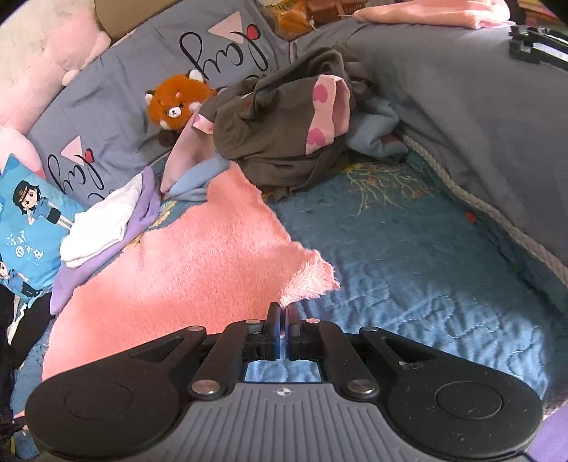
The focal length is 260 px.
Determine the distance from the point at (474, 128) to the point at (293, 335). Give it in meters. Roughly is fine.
0.24 meters
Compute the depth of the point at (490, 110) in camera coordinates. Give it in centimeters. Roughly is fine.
15 centimeters
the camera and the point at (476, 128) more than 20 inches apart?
no
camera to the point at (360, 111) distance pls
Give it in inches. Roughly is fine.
11 inches
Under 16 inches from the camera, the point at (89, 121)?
no
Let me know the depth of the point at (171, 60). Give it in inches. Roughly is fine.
22 inches
